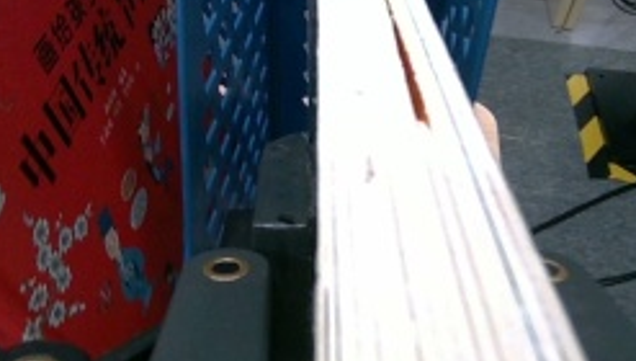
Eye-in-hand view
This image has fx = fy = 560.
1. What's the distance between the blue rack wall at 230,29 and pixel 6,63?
It's about 8.4 centimeters.
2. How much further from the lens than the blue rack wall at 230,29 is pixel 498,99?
110.7 centimeters.
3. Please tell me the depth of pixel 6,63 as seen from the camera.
Approximately 13.6 centimeters.
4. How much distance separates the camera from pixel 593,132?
Around 122.2 centimeters.
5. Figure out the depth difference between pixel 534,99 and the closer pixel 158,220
Roughly 108.7 centimeters farther from the camera.
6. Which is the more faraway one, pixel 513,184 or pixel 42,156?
Pixel 513,184 is further away.
